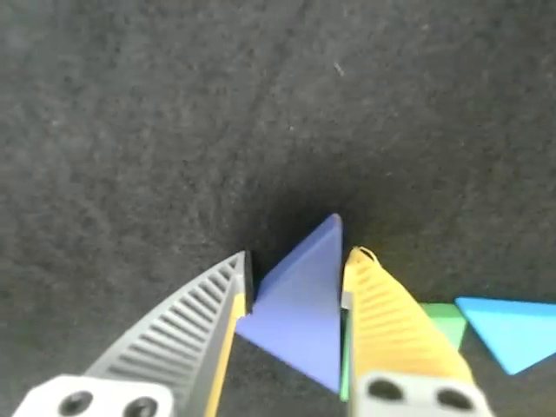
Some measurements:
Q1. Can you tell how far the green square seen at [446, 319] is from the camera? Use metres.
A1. Depth: 0.123 metres.

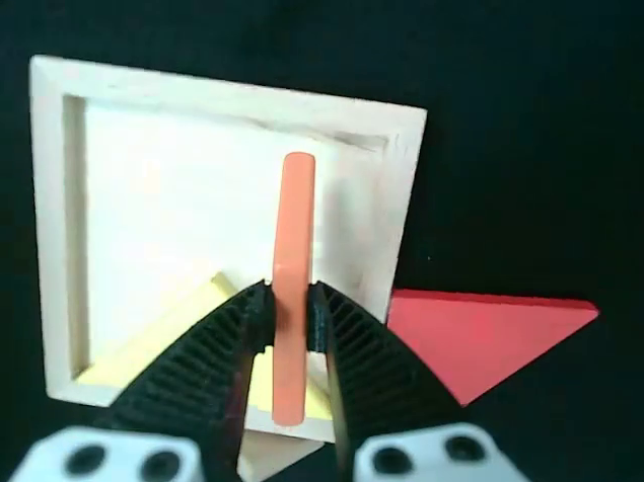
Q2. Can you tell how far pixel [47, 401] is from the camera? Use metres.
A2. Depth: 0.189 metres.

